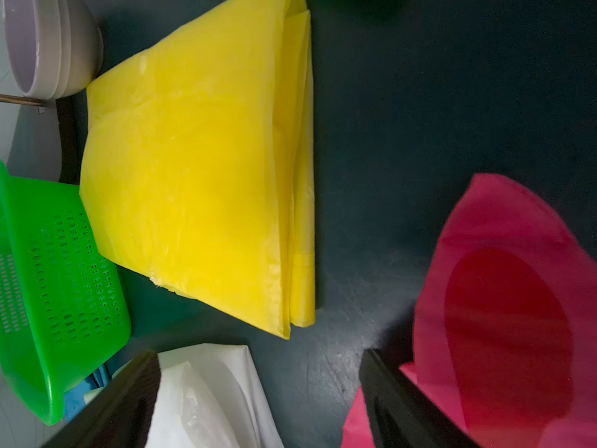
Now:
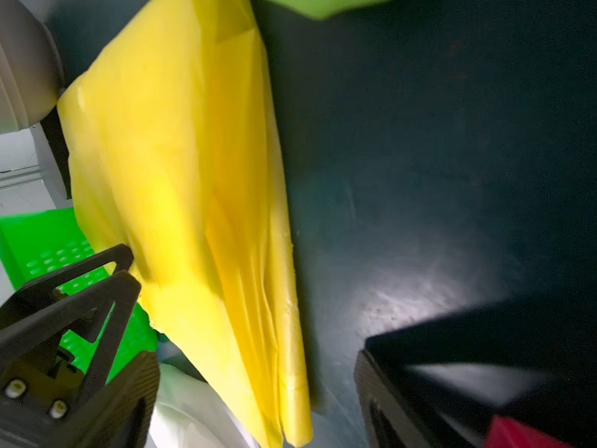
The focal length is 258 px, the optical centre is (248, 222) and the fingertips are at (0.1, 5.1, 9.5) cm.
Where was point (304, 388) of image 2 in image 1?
[312, 268]
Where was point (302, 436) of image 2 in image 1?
[308, 315]
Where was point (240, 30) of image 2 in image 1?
[300, 11]
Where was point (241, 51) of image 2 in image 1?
[299, 24]
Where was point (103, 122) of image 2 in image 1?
[165, 79]
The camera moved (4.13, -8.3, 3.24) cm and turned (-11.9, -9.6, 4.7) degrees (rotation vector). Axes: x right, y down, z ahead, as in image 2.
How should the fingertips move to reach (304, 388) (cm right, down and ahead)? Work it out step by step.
In image 1: (312, 268)
Lens distortion: small
Corrected for the turn = (312, 268) rotated by (11.9, 9.6, -4.7) degrees = (361, 208)
Parallax in y = 208 - 388 = -180 px
Pixels from centre = 208 - 222 = -14 px
Depth = (focal length * move down - pixels from centre * move ahead) / parallax = (258 * (-8.3) - (-14) * 3.24) / (-180) = (-2141.4 - (-45.36)) / (-180) = -2096.04 / (-180) = 11.6 cm
Right of the camera ≈ 2.5 cm
Down from the camera ≈ 6.9 cm
Offset = (right, down, depth) - fingertips = (2.5, 6.9, 11.6) - (0.1, 5.1, 9.5) = (2.4, 1.8, 2.1) cm
Between the fingers? no
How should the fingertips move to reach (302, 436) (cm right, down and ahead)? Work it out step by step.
In image 1: (308, 315)
Lens distortion: small
Corrected for the turn = (308, 315) rotated by (11.9, 9.6, -4.7) degrees = (357, 254)
Parallax in y = 254 - 436 = -182 px
Pixels from centre = 254 - 222 = 32 px
Depth = (focal length * move down - pixels from centre * move ahead) / parallax = (258 * (-8.3) - 32 * 3.24) / (-182) = (-2141.4 - 103.68) / (-182) = -2245.08 / (-182) = 12.3 cm
Right of the camera ≈ 2.6 cm
Down from the camera ≈ 9.5 cm
Offset = (right, down, depth) - fingertips = (2.6, 9.5, 12.3) - (0.1, 5.1, 9.5) = (2.5, 4.4, 2.8) cm
Between the fingers? no
